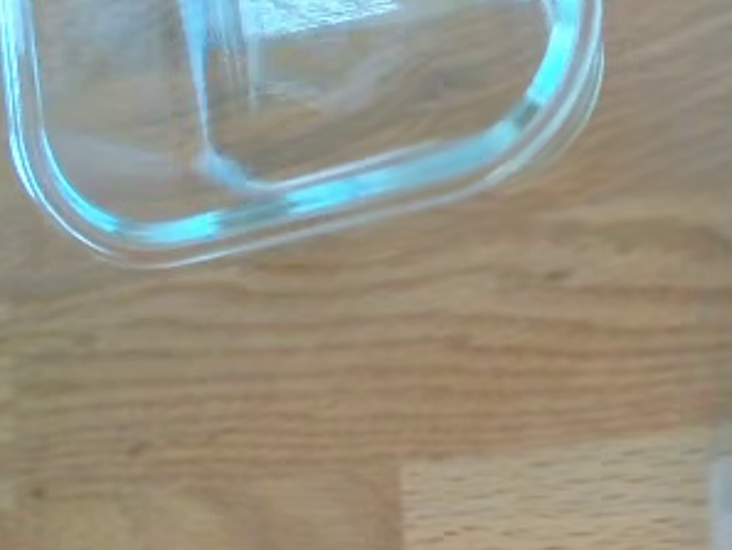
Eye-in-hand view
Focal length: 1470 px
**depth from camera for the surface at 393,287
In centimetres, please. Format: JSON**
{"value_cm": 34.0}

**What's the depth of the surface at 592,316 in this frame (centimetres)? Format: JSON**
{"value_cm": 31.9}

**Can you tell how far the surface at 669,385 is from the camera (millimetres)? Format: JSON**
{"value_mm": 311}

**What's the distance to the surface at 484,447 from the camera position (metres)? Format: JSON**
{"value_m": 0.327}

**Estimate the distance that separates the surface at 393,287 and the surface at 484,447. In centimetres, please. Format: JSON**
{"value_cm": 4.3}

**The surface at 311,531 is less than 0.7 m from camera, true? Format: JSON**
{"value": true}

